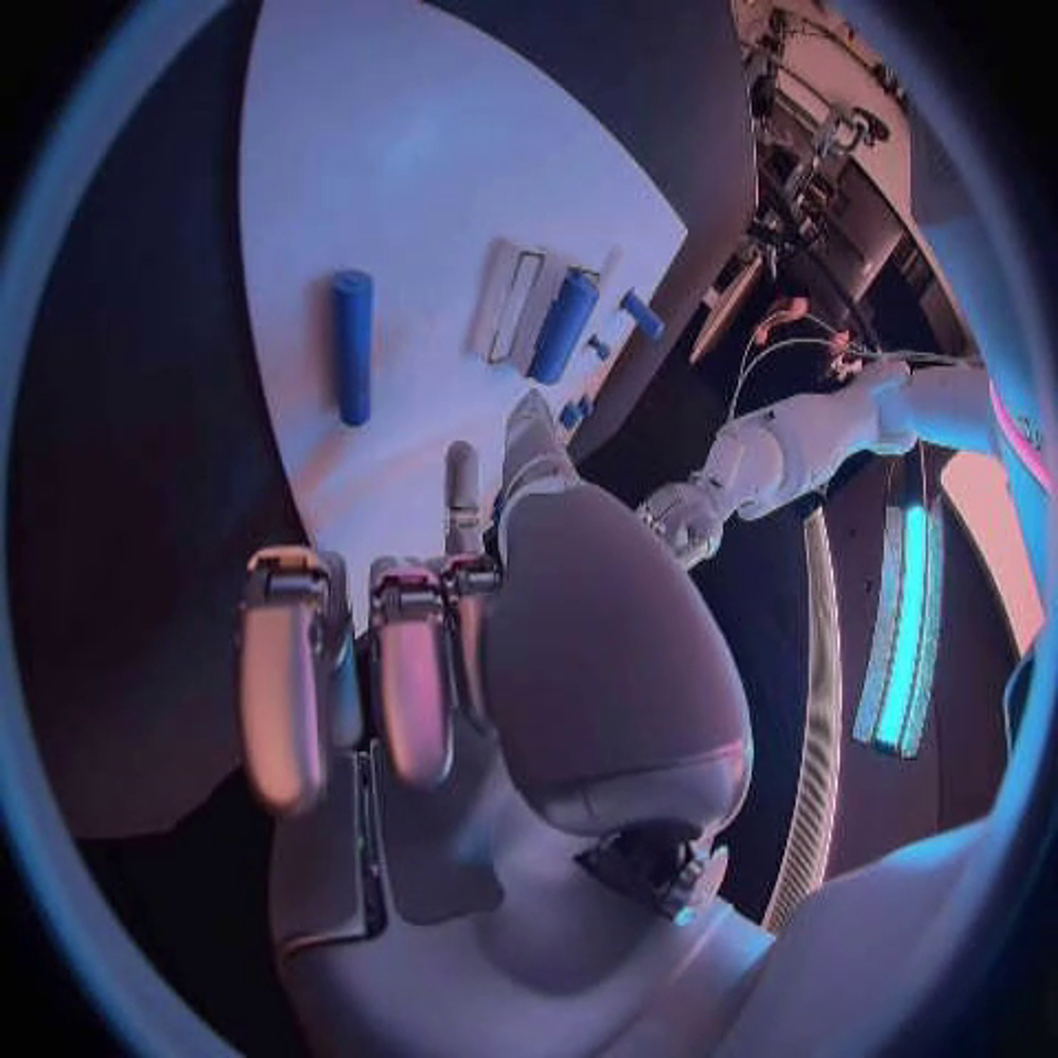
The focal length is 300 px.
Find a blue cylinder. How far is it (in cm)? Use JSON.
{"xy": [353, 292], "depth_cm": 7.6}
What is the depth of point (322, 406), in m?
0.110
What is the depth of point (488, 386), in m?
0.200
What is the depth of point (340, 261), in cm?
7.6
